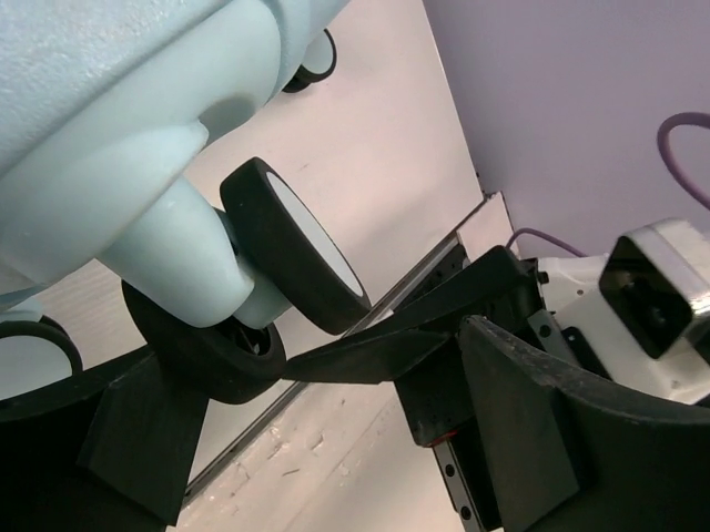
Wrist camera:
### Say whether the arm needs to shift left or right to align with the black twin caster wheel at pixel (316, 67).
left

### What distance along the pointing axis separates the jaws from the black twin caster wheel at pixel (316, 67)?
32.0 cm

